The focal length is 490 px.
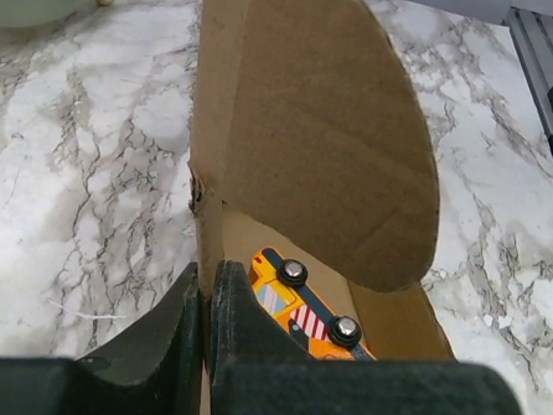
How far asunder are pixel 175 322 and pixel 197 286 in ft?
0.085

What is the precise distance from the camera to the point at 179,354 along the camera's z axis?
79 mm

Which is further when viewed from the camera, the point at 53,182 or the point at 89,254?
the point at 53,182

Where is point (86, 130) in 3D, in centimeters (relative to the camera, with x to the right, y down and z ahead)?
(-14.0, -5.6, 34.7)

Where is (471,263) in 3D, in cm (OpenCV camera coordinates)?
(13.1, 3.8, 33.9)

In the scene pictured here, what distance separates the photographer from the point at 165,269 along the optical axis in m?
0.278

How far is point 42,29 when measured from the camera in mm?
429

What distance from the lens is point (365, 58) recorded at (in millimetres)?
95

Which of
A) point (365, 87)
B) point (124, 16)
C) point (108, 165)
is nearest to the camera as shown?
point (365, 87)

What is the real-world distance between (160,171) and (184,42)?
0.188 meters

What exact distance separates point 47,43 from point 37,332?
28.6 centimetres

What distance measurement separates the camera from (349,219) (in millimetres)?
115

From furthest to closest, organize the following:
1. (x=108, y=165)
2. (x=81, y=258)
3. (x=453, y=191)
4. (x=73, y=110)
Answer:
(x=453, y=191) > (x=73, y=110) > (x=108, y=165) > (x=81, y=258)

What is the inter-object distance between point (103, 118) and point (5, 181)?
91 mm

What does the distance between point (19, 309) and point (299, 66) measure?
21.4cm

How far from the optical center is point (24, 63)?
0.387 meters

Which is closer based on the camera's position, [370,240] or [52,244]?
[370,240]

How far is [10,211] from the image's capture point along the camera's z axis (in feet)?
0.923

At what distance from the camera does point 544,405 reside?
0.273 metres

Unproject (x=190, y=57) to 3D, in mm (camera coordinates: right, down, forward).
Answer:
(-80, -139, 446)

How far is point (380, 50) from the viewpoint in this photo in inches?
3.68

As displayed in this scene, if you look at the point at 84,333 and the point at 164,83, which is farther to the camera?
the point at 164,83

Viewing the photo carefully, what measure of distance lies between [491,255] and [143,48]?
1.110ft
